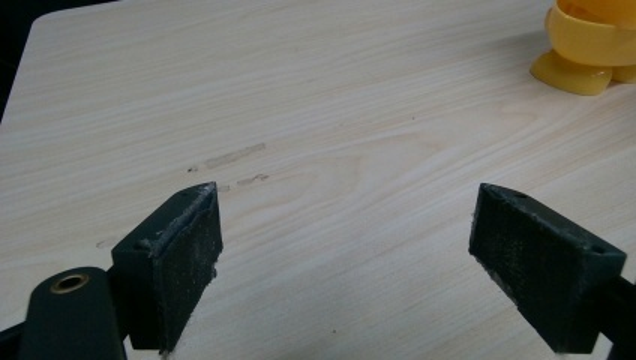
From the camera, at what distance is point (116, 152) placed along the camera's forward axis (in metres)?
0.218

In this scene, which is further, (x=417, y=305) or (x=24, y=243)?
(x=24, y=243)

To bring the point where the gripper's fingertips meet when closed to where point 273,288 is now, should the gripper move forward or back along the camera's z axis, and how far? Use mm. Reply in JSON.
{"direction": "forward", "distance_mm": 43}

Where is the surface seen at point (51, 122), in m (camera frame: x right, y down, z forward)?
(-0.198, -0.043, 0.240)

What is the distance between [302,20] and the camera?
1.086 ft

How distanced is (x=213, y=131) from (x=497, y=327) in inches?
7.93

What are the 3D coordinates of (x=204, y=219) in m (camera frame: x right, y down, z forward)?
(-0.030, 0.010, 0.086)

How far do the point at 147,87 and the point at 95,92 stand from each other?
0.042 meters

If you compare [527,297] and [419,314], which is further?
[419,314]

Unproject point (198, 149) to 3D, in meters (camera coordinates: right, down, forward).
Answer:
(-0.080, -0.021, 0.218)

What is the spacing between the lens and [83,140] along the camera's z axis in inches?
8.91

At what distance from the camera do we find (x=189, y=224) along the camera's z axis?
0.255ft

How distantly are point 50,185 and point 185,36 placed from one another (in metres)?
0.188

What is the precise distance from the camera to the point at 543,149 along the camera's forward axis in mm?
211

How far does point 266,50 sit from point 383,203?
0.191m

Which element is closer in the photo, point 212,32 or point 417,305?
point 417,305

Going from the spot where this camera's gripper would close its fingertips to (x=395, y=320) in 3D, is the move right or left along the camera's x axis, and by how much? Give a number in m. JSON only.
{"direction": "right", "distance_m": 0.025}

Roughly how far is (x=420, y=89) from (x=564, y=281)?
0.688 ft

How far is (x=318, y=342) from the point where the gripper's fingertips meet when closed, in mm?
69

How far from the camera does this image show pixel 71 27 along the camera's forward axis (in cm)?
33.5

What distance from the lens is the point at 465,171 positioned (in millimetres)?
200

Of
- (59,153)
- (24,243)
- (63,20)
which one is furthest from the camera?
(63,20)

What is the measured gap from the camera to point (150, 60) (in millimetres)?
290

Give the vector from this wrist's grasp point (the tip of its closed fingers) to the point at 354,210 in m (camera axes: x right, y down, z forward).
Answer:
(0.011, 0.010, 0.070)

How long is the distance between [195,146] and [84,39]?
0.213 m

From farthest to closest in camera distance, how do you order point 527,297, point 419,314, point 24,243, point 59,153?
point 59,153, point 24,243, point 419,314, point 527,297

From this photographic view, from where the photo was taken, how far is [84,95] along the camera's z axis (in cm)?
26.0
